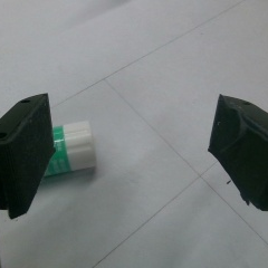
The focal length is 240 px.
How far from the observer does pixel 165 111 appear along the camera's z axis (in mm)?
162

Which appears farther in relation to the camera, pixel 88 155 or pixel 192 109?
pixel 192 109

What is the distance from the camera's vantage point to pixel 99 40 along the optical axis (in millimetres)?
193

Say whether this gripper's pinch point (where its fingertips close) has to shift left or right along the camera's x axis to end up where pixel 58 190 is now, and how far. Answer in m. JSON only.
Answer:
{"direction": "left", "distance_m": 0.038}

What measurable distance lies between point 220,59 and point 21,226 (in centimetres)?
17.6

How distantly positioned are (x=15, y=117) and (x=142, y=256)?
8.6cm

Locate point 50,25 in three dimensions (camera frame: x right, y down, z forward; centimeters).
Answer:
(-7.1, -9.2, 20.0)

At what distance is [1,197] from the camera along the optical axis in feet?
0.25

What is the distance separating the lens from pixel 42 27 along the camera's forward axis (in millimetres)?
198

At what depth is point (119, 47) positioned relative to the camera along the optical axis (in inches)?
7.49

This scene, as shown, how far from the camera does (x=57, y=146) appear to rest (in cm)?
11.7

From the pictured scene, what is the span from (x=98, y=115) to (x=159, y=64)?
0.06 m

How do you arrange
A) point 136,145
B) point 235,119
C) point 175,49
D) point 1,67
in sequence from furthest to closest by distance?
point 175,49, point 1,67, point 136,145, point 235,119

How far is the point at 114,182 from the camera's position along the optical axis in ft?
0.44

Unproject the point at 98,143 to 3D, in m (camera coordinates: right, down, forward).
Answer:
(-0.022, 0.006, 0.146)

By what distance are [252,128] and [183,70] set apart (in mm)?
106

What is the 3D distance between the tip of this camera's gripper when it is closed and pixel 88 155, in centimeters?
2.8

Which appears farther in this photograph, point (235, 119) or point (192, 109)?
point (192, 109)

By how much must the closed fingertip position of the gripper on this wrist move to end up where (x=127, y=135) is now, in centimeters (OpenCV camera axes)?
(-0.1, 0.6, 4.2)

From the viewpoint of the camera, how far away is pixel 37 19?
0.20 m

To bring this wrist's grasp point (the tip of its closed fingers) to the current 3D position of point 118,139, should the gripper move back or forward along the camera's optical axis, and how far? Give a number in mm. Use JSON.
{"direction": "forward", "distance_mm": 41}

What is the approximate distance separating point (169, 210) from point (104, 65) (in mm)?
112

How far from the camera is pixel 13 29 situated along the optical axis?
7.63 inches

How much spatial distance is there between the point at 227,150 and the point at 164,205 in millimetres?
48

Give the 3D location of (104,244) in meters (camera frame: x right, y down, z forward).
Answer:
(-0.015, 0.054, 0.117)

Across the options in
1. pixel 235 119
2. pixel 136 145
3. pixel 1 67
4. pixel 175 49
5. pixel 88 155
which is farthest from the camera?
pixel 175 49
